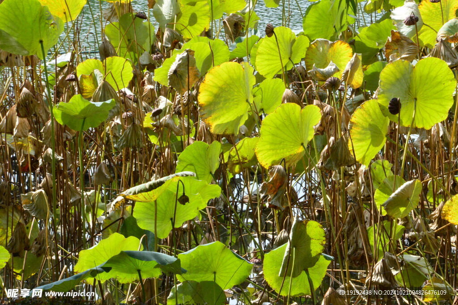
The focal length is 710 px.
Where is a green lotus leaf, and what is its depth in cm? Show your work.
Position in the image: (170, 204)
Edge pixels: (137, 222), (217, 185)
Size in the image = sqrt((217 - 137)**2 + (222 - 185)**2) = 88 px
Physical size ~ 42.5 cm
Distance from the camera = focal length * physical size / size in the image = 710 * 42.5 / 88 = 342.9 cm
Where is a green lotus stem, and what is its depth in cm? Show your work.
Position in the image: (52, 134)
Edge pixels: (41, 40), (56, 217)
Size in the image = sqrt((56 - 41)**2 + (217 - 40)**2) = 178 px
Physical size ~ 89.7 cm
Distance from the camera = focal length * physical size / size in the image = 710 * 89.7 / 178 = 357.8 cm
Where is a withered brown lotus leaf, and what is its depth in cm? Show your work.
Position in the image: (184, 72)
Edge pixels: (178, 92), (189, 49)
Size in the image = sqrt((189 - 178)**2 + (92 - 49)**2) = 44 px
Physical size ~ 23.3 cm
Distance from the camera = focal length * physical size / size in the image = 710 * 23.3 / 44 = 376.0 cm
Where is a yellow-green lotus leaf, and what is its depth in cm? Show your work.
Position in the image: (226, 97)
Edge pixels: (217, 134), (235, 62)
Size in the image = sqrt((235 - 217)**2 + (134 - 62)**2) = 74 px
Physical size ~ 36.9 cm
Distance from the camera = focal length * physical size / size in the image = 710 * 36.9 / 74 = 354.0 cm
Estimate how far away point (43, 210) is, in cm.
380.0
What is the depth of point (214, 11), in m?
4.94
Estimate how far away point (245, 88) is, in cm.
352.0
